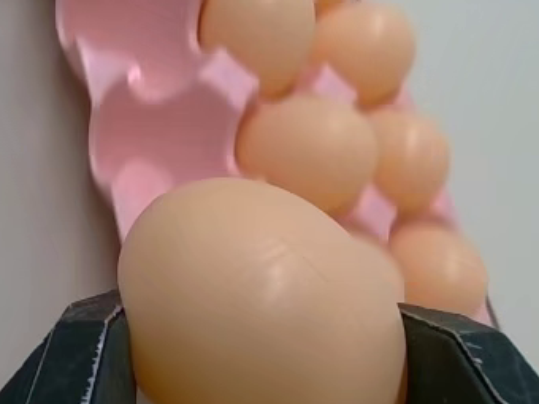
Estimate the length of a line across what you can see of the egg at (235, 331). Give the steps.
Actual size ≈ 3.9 cm
Edges: (130, 331), (403, 331)
Size in pixels = 403 - 130 = 273 px
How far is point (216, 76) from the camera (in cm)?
18.1
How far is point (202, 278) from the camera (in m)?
0.085
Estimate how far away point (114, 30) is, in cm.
18.2
